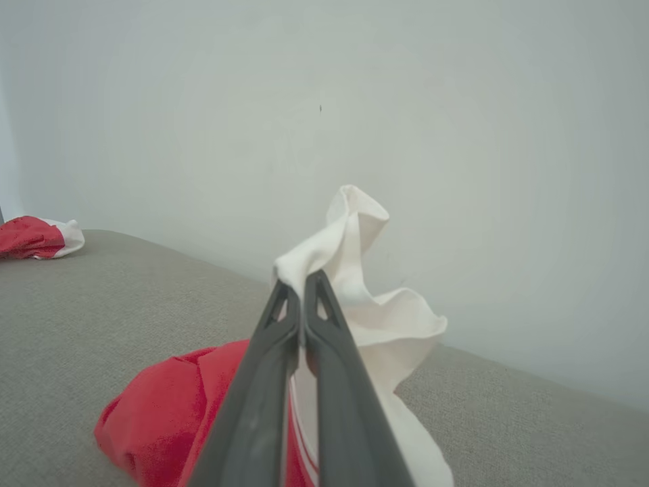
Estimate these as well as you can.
1. distance from camera to the spot at pixel [627, 164], in millimetres? A rough figure will do.
409 mm.
2. distance from camera to the spot at pixel [31, 72], in millimetres? A rough figure will do.
810 mm.
3. distance from camera to the spot at pixel [528, 88], in millimetres? A rough figure will do.
431 mm.
